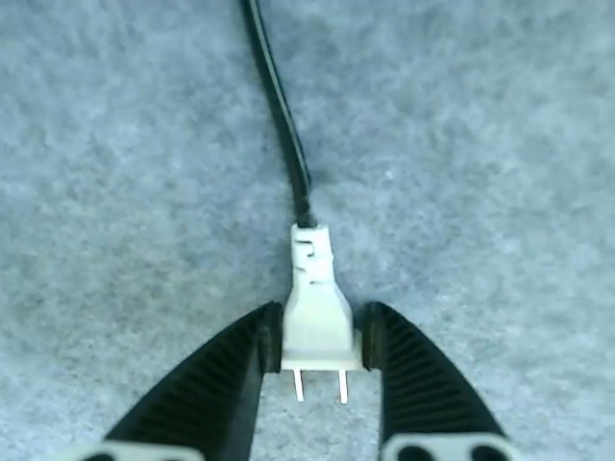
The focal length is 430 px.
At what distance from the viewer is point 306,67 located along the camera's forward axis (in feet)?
0.292

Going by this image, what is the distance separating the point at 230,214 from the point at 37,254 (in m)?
0.058

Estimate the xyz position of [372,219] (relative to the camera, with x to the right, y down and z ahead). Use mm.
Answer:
(13, -3, 103)

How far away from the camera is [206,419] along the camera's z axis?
82mm

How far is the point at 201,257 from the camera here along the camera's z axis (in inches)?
4.50

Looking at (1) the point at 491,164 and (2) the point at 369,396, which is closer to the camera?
(1) the point at 491,164

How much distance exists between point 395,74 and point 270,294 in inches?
2.51

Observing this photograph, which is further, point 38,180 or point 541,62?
point 38,180

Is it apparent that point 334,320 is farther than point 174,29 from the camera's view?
Yes

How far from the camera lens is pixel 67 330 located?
0.133m

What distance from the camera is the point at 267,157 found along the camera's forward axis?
9.9 centimetres

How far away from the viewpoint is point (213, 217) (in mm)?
108

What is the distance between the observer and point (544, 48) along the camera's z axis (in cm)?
8.2

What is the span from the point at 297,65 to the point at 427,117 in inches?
1.14

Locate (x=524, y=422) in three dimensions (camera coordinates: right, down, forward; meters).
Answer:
(0.061, 0.056, 0.128)

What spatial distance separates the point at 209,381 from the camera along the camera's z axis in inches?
3.60

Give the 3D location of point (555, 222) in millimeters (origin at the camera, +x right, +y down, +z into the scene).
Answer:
(54, -2, 98)

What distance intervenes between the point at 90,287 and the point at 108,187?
3.4 cm

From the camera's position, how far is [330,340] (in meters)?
0.110

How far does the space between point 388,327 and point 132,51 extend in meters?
0.085

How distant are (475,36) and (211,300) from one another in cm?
9.0
